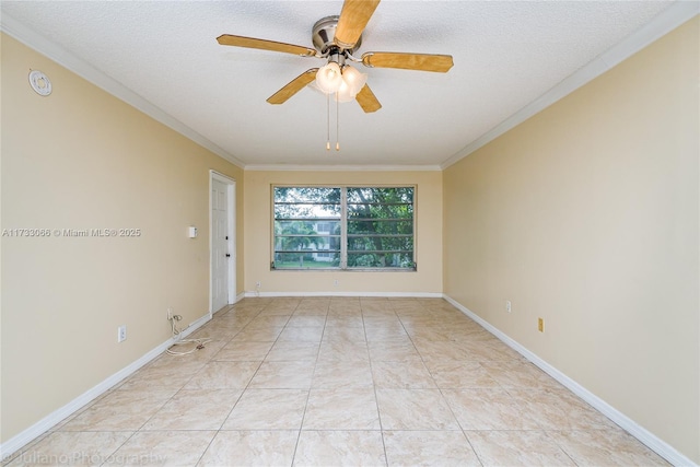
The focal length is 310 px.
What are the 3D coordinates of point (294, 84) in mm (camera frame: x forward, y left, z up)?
(1921, 347, 933)

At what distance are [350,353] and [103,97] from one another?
9.87ft

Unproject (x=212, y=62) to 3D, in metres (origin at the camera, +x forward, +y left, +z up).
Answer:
(2.10, 0.94, 1.17)

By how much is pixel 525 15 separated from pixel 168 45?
207 centimetres

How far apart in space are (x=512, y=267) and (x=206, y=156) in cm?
395

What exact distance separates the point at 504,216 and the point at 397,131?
1540 mm

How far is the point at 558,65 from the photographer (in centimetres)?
213

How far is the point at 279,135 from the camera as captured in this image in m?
3.73

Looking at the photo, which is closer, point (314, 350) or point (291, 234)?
point (314, 350)

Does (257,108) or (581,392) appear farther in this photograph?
(257,108)

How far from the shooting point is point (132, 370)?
2.62 metres

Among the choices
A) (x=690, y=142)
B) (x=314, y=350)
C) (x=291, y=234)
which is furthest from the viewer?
(x=291, y=234)

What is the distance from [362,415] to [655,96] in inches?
102

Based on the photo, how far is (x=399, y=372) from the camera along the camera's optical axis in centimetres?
265

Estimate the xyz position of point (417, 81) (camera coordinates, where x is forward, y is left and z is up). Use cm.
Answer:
(238, -52, 118)

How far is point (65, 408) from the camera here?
1.99m

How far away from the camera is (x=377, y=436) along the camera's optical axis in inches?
72.5

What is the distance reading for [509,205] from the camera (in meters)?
3.26

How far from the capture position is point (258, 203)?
18.4 ft

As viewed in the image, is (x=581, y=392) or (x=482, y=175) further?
(x=482, y=175)

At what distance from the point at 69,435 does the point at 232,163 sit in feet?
13.0

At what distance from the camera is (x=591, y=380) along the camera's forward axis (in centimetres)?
216

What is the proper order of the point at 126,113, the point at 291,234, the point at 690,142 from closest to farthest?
1. the point at 690,142
2. the point at 126,113
3. the point at 291,234
